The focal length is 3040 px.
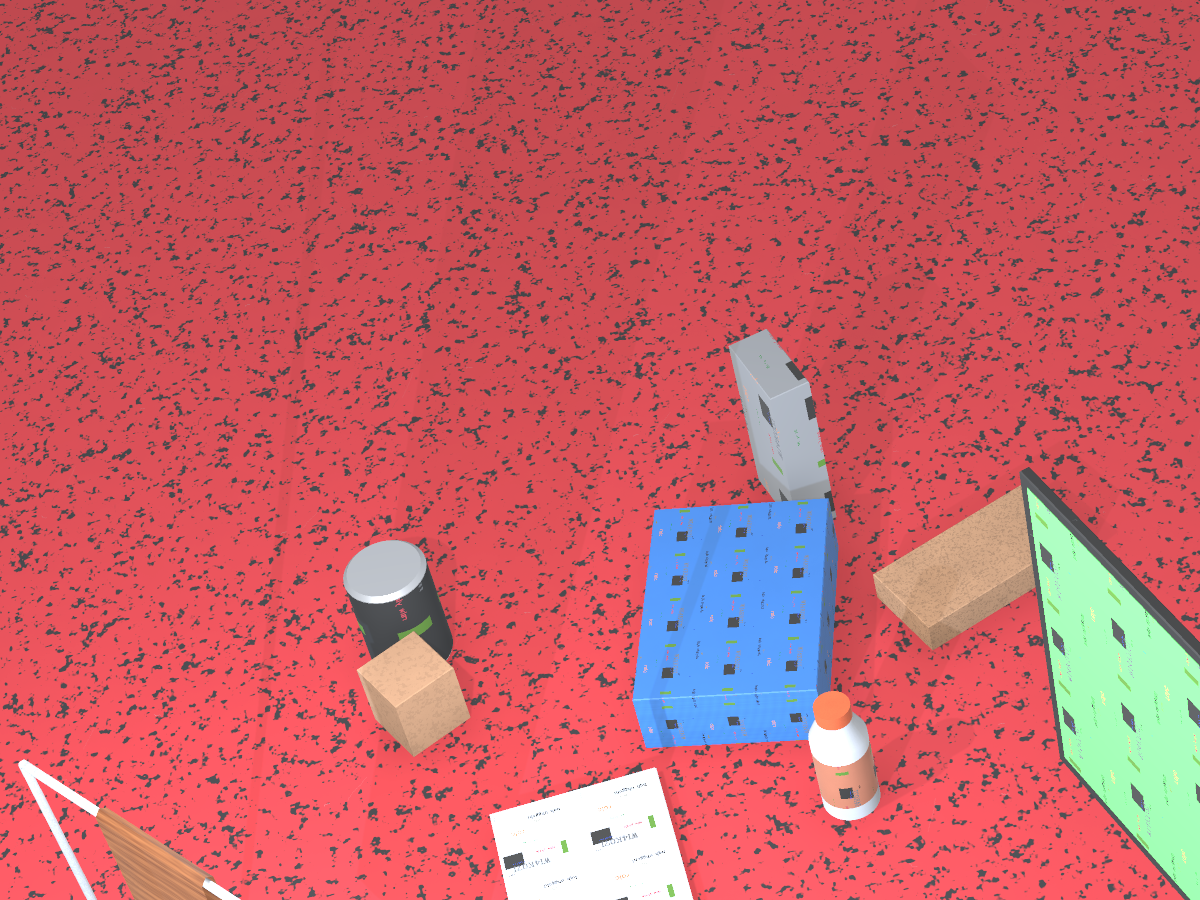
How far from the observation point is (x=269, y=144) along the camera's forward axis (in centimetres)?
327.7

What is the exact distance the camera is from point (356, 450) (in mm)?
2902

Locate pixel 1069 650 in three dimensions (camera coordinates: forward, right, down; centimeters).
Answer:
(216.1, 33.4, 14.3)

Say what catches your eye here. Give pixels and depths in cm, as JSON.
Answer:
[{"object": "can", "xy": [396, 597], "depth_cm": 259.9}]

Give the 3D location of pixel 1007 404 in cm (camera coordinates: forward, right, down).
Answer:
(277.3, 37.2, -4.2)

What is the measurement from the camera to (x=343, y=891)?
2.519 metres

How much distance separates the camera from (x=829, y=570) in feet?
8.587

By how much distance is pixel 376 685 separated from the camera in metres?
2.585

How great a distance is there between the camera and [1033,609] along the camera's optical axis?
2.591 metres

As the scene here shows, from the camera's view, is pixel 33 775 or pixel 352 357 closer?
pixel 33 775

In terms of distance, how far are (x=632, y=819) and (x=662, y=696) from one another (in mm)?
105

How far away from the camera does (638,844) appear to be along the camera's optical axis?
247.7cm

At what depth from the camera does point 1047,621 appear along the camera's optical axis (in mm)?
2175

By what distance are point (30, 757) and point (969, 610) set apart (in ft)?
2.754

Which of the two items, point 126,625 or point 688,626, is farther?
point 126,625

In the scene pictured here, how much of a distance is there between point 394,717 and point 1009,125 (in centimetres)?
93.4

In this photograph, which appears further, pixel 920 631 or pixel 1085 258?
pixel 1085 258

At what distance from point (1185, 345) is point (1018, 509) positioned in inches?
10.67
